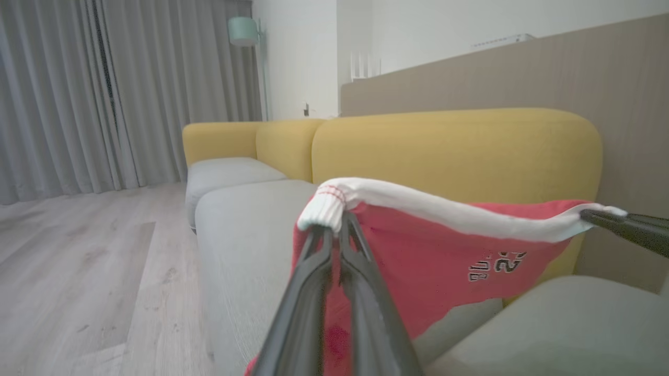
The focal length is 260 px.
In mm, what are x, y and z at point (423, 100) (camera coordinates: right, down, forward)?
(387, -437, 1113)

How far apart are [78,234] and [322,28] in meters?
2.054

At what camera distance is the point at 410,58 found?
1.451m

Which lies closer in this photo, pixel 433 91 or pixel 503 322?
pixel 503 322

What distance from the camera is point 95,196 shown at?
235.6cm

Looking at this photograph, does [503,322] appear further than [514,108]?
No

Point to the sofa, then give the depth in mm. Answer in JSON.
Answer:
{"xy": [245, 224], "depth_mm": 750}

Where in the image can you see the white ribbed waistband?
(444, 208)

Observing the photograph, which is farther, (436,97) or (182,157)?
(182,157)

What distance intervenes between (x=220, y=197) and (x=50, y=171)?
102.15 inches

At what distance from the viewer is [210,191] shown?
1.186 meters

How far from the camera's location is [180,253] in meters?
1.310

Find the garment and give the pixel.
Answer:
(418, 255)

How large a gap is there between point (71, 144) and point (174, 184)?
963 millimetres

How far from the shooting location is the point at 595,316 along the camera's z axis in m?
0.368

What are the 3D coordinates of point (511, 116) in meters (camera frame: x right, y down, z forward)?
(0.418, -0.199, 0.594)

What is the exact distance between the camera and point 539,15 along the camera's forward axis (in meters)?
0.906

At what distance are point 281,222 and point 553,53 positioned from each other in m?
0.917

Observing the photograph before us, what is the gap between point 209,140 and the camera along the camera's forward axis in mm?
2233

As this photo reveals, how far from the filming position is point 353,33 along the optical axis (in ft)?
5.247
